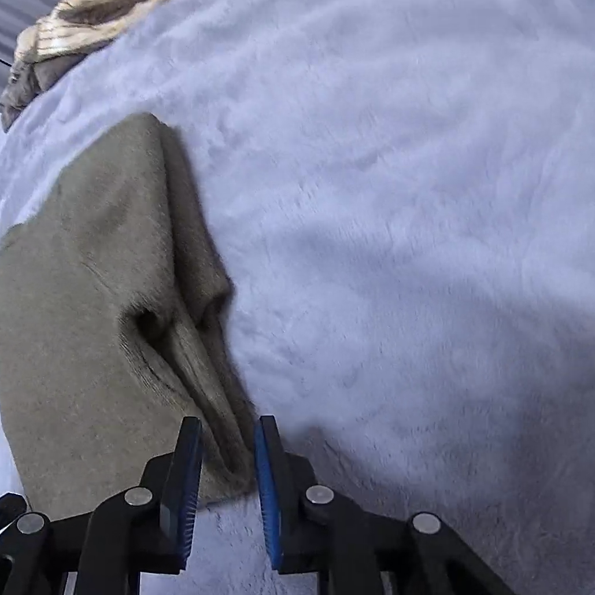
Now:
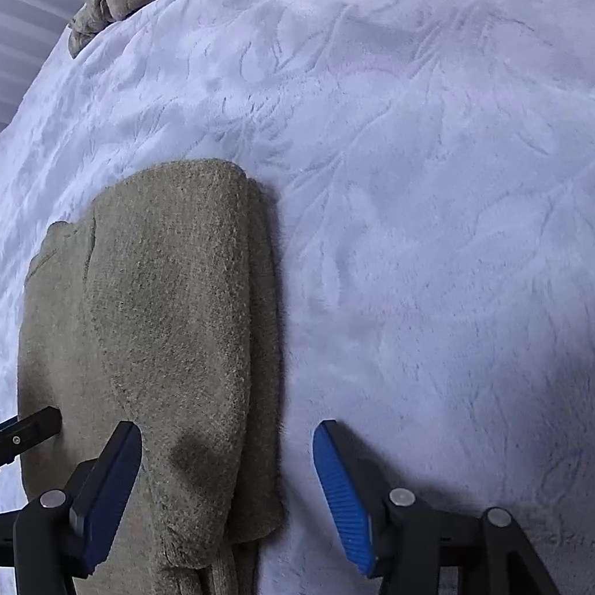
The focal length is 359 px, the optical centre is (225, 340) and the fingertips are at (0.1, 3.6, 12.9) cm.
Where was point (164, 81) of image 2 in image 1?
[97, 105]
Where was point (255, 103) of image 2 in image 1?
[162, 89]
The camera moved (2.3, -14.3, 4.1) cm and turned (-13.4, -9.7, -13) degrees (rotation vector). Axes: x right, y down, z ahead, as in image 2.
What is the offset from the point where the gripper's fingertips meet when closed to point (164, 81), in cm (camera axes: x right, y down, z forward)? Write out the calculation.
In image 1: (97, 105)
Lens distortion: too large to triangulate
Depth ~ 19.8 cm
Right of the camera ~ -4.2 cm
Down from the camera ~ -17.9 cm
From the fingertips = (right, down, depth) - fingertips = (-4.2, -17.9, 19.8) - (0.1, 3.6, 12.9) = (-4.3, -21.5, 6.9) cm
Would closing now pinch that exact spot? no
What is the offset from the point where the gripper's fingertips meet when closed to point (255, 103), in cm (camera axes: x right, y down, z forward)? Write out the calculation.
In image 1: (162, 89)
Lens distortion: too large to triangulate
Depth ~ 14.0 cm
Right of the camera ~ 1.4 cm
Down from the camera ~ -11.0 cm
From the fingertips = (right, down, depth) - fingertips = (1.4, -11.0, 14.0) - (0.1, 3.6, 12.9) = (1.3, -14.6, 1.1) cm
Would closing now pinch that exact spot? no
